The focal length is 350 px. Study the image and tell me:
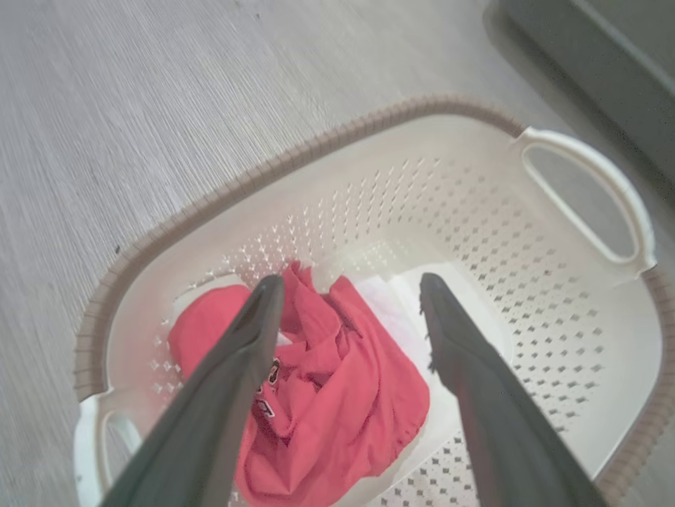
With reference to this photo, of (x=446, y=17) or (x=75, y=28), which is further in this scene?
(x=446, y=17)

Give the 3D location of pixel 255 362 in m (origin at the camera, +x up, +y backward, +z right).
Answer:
(-0.026, -0.084, -0.019)

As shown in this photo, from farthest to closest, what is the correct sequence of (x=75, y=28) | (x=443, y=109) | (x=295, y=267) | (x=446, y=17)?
(x=446, y=17) > (x=75, y=28) > (x=295, y=267) > (x=443, y=109)

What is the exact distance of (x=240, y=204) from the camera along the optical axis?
203 millimetres

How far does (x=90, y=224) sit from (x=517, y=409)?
1.331 feet

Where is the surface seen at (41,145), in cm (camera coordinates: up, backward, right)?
(11.7, -37.7, -32.0)

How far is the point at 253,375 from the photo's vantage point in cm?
8.3

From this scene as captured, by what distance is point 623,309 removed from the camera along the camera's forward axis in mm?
212

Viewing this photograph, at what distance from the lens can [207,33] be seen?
17.62 inches

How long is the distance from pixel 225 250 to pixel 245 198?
39 millimetres

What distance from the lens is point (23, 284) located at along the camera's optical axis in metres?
0.329

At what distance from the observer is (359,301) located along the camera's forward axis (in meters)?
0.308

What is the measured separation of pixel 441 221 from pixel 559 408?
0.180 metres

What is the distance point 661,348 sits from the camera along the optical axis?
0.185 m

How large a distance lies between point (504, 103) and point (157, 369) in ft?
1.611

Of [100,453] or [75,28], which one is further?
[75,28]

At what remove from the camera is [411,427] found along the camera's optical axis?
0.872 feet

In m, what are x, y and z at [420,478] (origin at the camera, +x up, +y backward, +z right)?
(-0.171, -0.259, 0.063)

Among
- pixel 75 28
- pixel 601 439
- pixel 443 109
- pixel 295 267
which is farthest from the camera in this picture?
pixel 75 28

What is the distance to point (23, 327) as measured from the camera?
31.7cm

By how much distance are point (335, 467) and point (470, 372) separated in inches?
6.92

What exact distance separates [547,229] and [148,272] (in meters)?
0.264

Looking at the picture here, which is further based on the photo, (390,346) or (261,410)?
(390,346)
